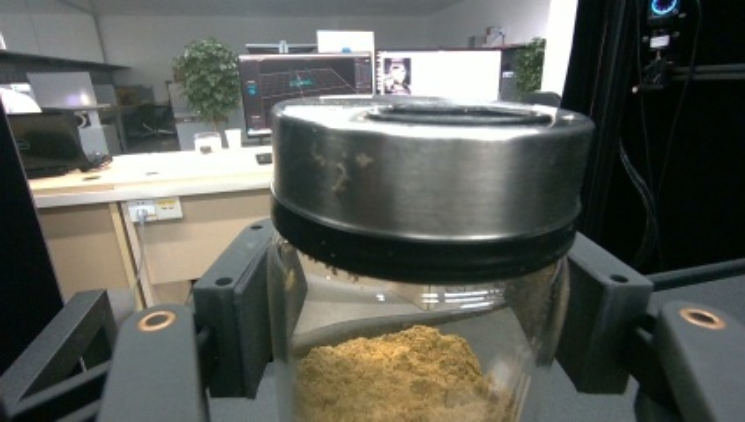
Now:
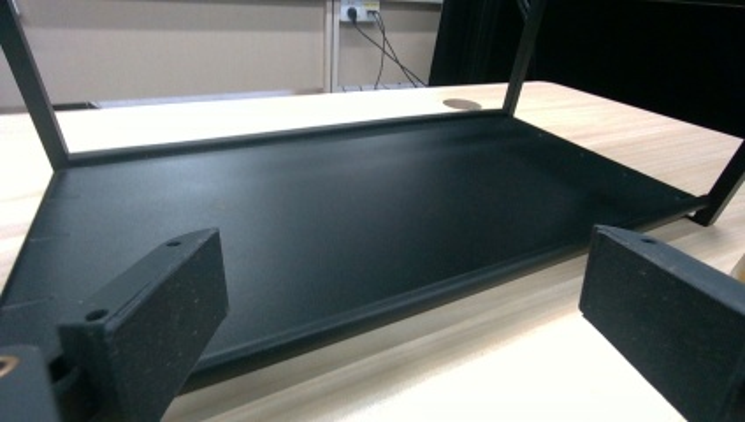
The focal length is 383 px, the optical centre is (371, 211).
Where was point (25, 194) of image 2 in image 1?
out of view
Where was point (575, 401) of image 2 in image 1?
out of view
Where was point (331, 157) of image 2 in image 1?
out of view
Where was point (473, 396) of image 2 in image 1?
out of view
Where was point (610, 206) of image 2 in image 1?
out of view
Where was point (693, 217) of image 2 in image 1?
out of view
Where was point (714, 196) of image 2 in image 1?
out of view
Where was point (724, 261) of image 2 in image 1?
out of view
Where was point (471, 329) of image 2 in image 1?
out of view
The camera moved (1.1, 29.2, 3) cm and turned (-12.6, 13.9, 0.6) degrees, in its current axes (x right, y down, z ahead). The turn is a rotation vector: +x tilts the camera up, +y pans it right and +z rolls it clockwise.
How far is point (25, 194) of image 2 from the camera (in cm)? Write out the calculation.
Same point in image 1: out of view, so can't triangulate
Depth by eye ≈ 24.4 cm
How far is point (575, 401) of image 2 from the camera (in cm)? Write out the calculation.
Same point in image 1: out of view, so can't triangulate
Depth by eye ≈ 13.6 cm
